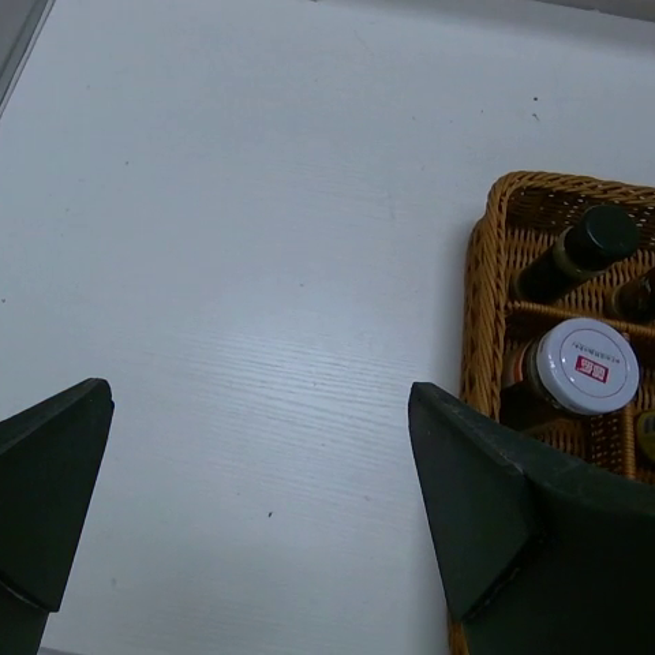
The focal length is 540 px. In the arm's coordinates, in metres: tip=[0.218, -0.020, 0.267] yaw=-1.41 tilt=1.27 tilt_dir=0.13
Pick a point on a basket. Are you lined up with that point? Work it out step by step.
Basket: at (530, 205)
Where the gripper would land if lowered vertically: (236, 490)
Offset right in the picture: about 0.239 m
Offset up in the picture: about 0.229 m
Picture right, in the arm's axes = (cos(yaw), sin(yaw)) = (cos(-1.41), sin(-1.41)) = (0.160, -0.987)
Picture up, in the arm's axes = (-sin(yaw), cos(yaw)) = (0.987, 0.160)
Move = offset right * picture right + offset up * picture up = 0.239 * (0.160, -0.987) + 0.229 * (0.987, 0.160) = (0.264, -0.199) m
New position = tip + move = (0.218, -0.020) + (0.264, -0.199) = (0.482, -0.219) m
Distance to move = sqrt(0.264^2 + (-0.199)^2) = 0.331 m
Lined up (within 0.02 m)? 0.331 >= 0.02, so no
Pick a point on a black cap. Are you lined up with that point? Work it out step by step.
Black cap: at (603, 238)
Where the gripper would land if lowered vertically: (236, 490)
Offset right in the picture: about 0.234 m
Offset up in the picture: about 0.150 m
Picture right, in the arm's axes = (cos(yaw), sin(yaw)) = (cos(-1.41), sin(-1.41)) = (0.160, -0.987)
Picture up, in the arm's axes = (-sin(yaw), cos(yaw)) = (0.987, 0.160)
Move = offset right * picture right + offset up * picture up = 0.234 * (0.160, -0.987) + 0.150 * (0.987, 0.160) = (0.185, -0.207) m
New position = tip + move = (0.218, -0.020) + (0.185, -0.207) = (0.403, -0.227) m
Distance to move = sqrt(0.185^2 + (-0.207)^2) = 0.278 m
Lined up (within 0.02 m)? 0.278 >= 0.02, so no
